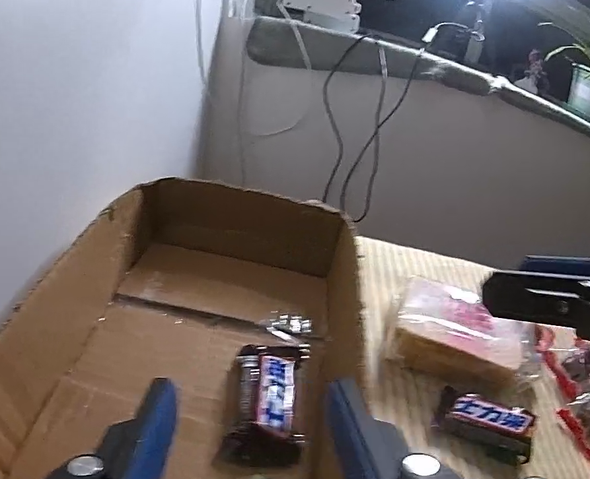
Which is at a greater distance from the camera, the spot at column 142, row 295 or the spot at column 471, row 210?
spot at column 471, row 210
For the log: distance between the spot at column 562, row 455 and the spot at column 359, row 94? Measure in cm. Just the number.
58.3
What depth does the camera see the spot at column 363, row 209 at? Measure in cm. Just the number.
74.6
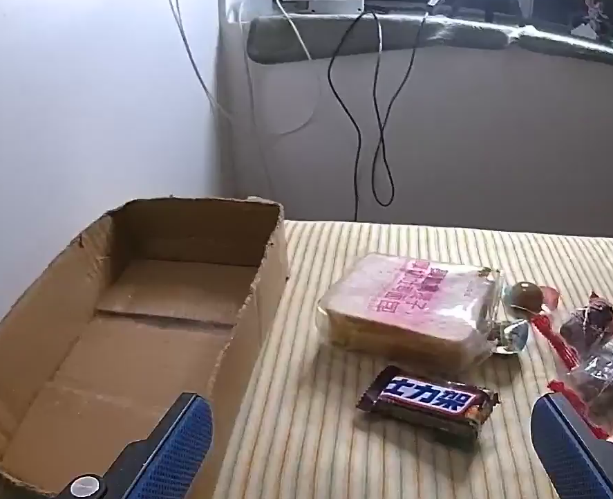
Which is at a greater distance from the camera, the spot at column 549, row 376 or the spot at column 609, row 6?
spot at column 609, row 6
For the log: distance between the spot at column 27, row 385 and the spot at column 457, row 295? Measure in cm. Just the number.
31.1
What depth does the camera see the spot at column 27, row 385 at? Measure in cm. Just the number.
24.8
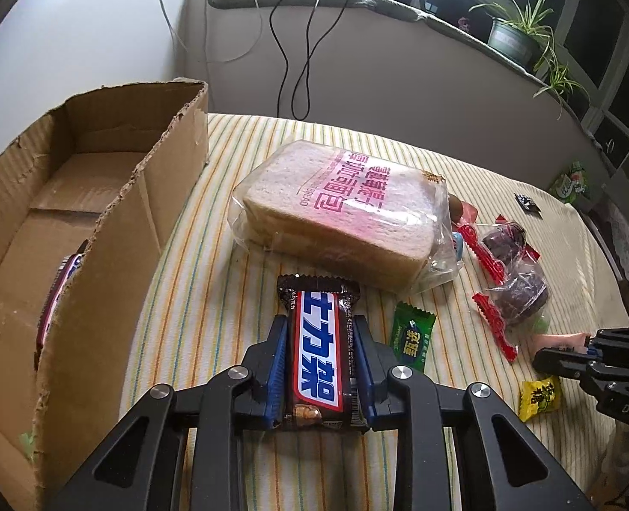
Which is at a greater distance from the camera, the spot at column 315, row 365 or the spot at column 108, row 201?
spot at column 108, row 201
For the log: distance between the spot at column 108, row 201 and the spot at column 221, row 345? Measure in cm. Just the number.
12.8
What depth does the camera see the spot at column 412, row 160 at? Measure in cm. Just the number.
24.8
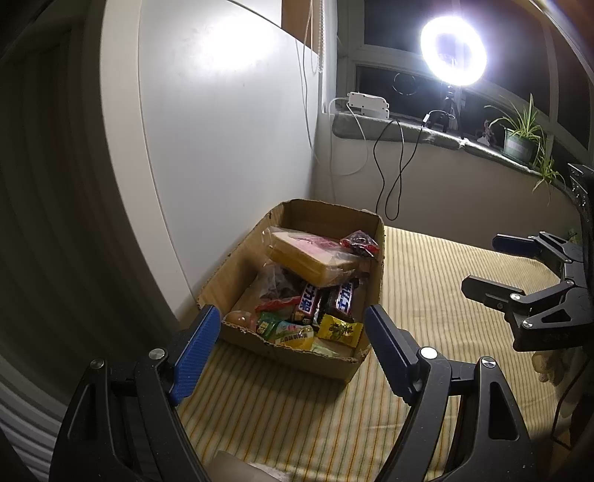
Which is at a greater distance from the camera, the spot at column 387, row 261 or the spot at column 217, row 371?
spot at column 387, row 261
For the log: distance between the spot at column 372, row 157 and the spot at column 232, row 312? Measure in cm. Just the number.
62.7
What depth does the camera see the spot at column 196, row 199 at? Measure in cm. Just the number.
23.1
